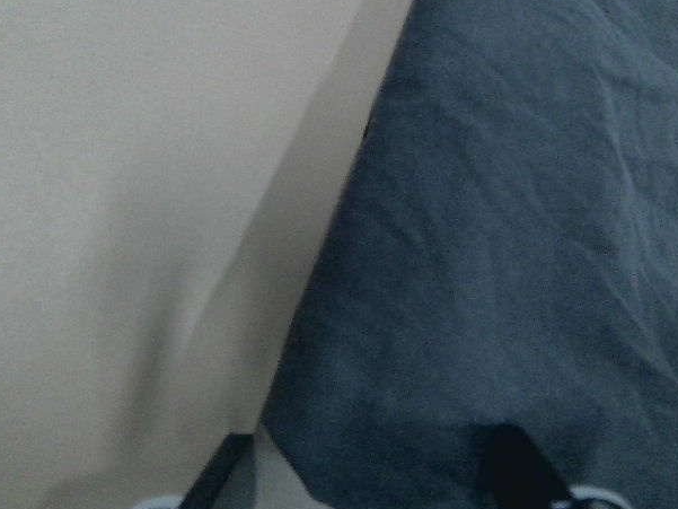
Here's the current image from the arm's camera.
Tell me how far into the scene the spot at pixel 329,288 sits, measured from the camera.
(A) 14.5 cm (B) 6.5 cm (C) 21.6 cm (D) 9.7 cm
A
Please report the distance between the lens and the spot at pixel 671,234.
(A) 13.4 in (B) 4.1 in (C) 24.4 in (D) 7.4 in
D
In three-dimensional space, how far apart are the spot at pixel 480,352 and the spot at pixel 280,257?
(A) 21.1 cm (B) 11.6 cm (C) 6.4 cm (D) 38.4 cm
C
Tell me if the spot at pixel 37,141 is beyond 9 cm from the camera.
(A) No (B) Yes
B
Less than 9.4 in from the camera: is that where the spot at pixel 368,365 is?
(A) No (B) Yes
B
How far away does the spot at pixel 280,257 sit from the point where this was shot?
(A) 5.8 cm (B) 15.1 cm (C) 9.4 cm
B
